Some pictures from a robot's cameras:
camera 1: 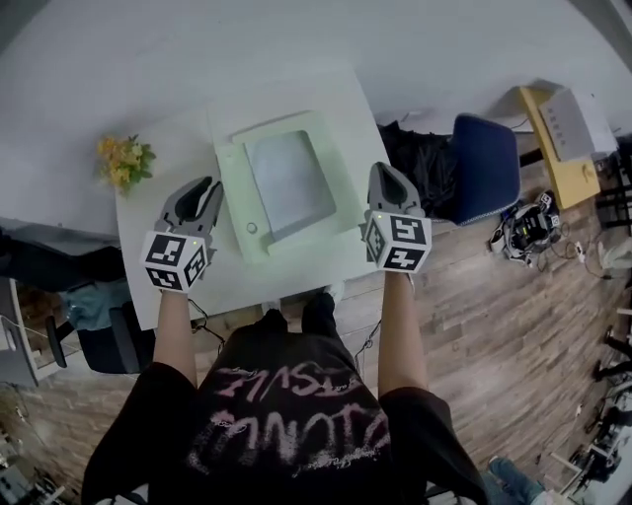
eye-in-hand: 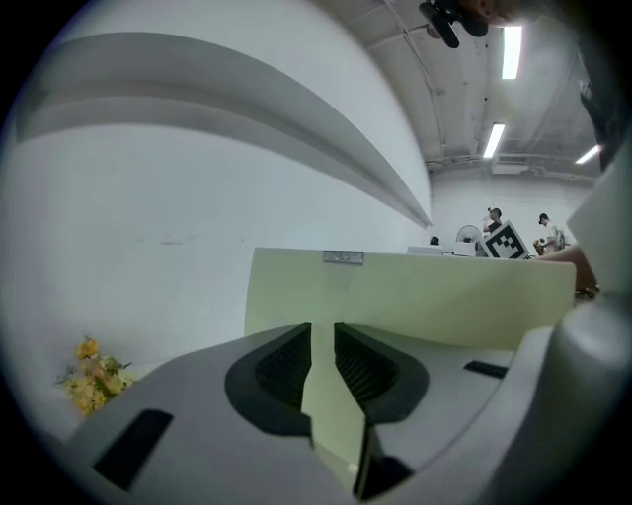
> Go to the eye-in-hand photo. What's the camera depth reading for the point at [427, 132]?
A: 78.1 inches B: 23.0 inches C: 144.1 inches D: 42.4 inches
A
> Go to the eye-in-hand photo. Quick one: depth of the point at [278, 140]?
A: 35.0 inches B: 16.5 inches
B
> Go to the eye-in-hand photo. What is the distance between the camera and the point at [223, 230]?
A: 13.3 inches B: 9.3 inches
A
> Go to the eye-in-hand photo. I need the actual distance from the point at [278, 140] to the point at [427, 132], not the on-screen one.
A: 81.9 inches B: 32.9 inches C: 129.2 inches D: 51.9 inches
C
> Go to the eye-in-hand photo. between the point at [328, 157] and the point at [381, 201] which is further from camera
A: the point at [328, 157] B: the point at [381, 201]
B
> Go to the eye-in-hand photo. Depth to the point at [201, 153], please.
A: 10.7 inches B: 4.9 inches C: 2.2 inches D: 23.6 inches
A
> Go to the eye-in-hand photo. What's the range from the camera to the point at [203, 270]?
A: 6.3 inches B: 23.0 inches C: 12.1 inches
C
